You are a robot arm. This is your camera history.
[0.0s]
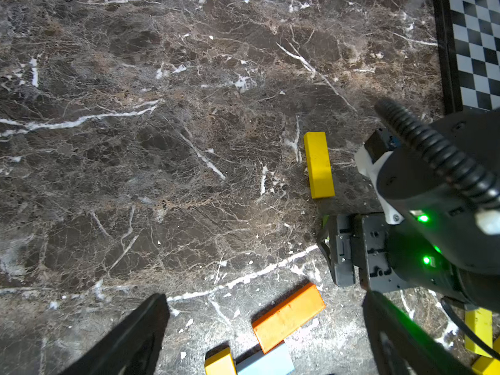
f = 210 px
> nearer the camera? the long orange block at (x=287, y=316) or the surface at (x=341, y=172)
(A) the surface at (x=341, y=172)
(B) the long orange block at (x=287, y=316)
(B) the long orange block at (x=287, y=316)
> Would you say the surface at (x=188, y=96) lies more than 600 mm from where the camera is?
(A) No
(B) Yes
(A) No
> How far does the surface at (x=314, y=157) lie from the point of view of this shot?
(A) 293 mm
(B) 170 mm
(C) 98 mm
(A) 293 mm
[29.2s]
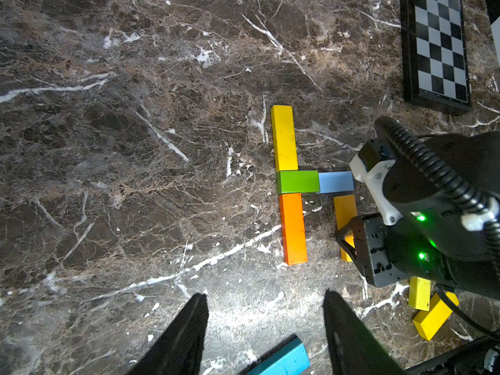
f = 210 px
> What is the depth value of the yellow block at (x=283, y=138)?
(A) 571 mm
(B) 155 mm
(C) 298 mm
(C) 298 mm
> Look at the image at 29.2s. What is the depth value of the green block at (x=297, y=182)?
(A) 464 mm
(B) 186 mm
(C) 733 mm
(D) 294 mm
(D) 294 mm
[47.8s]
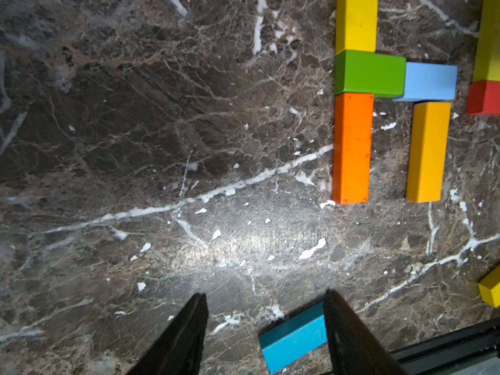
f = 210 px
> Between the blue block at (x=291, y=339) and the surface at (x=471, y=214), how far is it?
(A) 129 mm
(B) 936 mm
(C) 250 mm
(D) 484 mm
(C) 250 mm
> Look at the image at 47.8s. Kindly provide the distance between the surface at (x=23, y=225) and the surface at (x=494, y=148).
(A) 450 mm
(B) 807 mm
(A) 450 mm
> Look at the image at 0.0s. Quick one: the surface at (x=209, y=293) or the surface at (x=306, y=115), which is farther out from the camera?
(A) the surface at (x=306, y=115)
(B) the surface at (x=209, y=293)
(A) the surface at (x=306, y=115)
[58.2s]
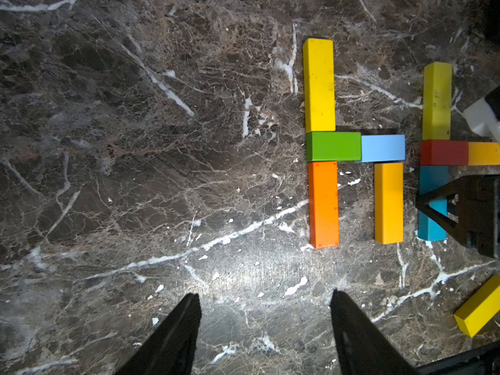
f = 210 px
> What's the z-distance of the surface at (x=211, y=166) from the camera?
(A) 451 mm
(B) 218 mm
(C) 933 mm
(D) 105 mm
(B) 218 mm
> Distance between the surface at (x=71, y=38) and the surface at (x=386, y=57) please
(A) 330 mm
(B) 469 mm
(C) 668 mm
(A) 330 mm
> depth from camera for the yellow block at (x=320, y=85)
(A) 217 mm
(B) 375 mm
(A) 217 mm
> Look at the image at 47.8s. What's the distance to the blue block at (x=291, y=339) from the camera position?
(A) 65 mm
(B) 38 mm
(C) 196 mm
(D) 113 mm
(C) 196 mm
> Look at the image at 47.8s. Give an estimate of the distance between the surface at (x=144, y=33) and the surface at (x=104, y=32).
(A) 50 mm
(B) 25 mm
(B) 25 mm
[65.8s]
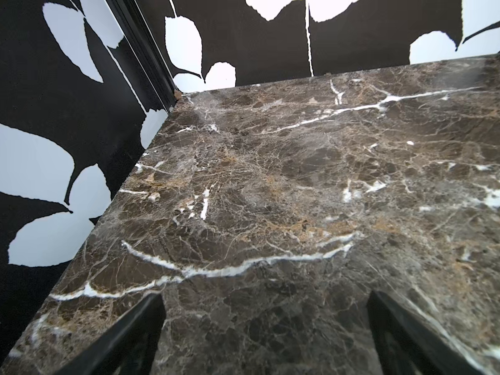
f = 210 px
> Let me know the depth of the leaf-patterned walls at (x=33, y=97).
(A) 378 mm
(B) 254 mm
(B) 254 mm
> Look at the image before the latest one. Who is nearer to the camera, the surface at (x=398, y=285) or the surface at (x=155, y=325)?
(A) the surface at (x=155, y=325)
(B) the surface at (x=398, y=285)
(A) the surface at (x=155, y=325)
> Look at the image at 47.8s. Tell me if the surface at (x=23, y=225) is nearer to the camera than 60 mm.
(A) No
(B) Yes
(A) No
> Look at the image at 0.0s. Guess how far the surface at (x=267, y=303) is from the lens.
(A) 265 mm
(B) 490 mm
(A) 265 mm
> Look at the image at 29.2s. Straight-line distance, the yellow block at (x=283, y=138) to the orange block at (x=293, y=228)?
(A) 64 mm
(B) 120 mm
(B) 120 mm
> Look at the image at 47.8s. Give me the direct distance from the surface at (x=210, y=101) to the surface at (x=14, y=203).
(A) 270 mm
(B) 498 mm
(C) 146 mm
(C) 146 mm
